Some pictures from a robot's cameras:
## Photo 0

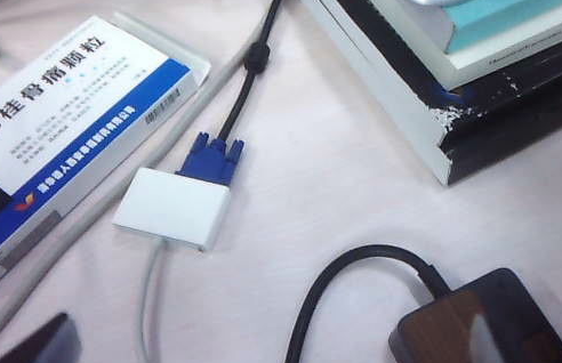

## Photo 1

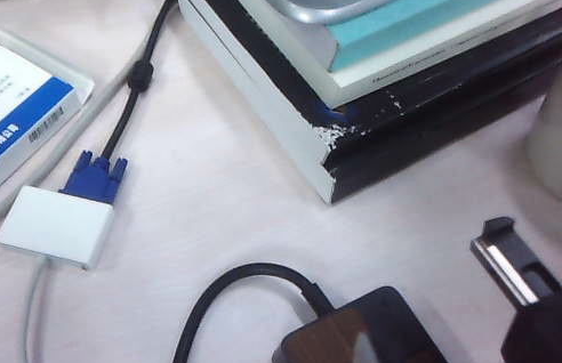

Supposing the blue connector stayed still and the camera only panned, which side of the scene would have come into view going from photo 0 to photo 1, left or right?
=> Right
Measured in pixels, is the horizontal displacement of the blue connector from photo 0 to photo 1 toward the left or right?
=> Left
